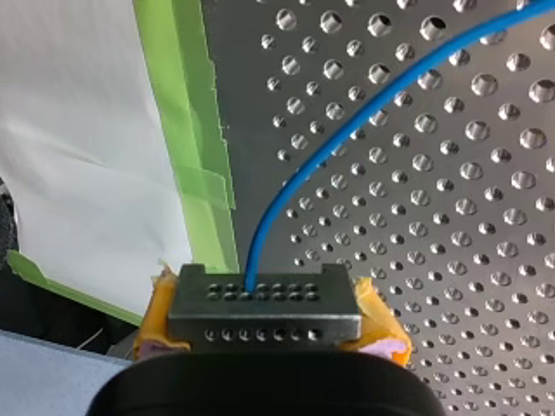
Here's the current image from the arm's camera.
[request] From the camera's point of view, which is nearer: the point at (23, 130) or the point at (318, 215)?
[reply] The point at (318, 215).
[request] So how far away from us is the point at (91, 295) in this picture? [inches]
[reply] 21.2 inches.
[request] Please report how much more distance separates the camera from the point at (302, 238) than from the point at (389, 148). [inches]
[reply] 2.7 inches.
